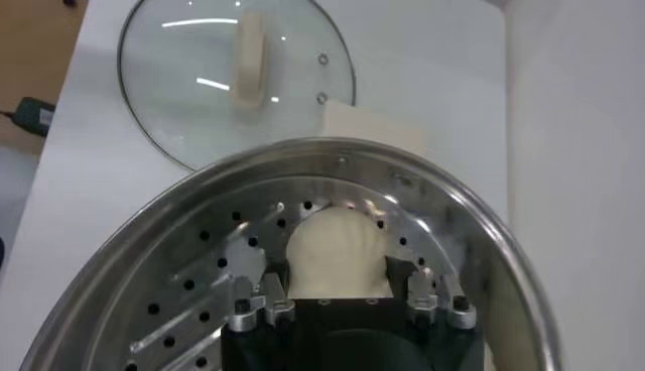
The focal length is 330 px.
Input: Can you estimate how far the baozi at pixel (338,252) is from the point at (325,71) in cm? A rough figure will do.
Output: 31 cm
